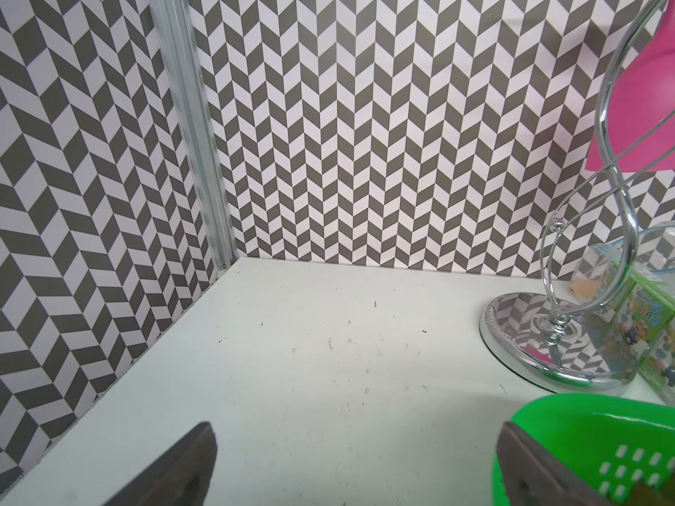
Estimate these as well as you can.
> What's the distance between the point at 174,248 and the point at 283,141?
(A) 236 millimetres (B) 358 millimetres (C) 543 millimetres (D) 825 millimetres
(A)
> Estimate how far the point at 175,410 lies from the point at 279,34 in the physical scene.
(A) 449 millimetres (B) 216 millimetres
(A)
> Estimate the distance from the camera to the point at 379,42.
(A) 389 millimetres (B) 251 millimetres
(A)
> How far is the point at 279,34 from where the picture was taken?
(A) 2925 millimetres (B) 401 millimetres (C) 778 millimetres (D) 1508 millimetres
(B)
